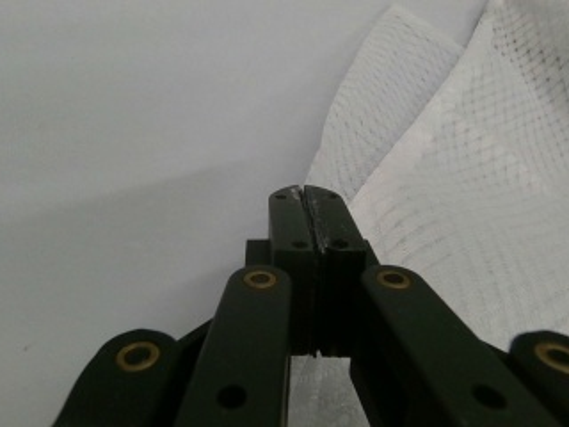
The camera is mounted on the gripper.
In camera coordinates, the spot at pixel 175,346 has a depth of 62 millimetres.
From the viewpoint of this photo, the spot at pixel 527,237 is 189 millimetres away.
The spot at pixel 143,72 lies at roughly 150 millimetres from the camera.
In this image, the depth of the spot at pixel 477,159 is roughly 202 millimetres.
